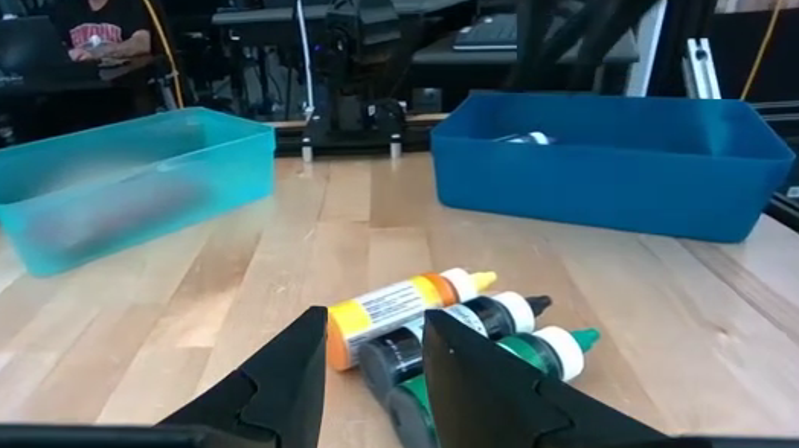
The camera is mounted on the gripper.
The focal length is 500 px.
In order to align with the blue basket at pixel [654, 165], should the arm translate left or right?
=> Right.
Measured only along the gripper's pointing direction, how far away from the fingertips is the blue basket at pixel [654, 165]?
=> 0.262 metres.
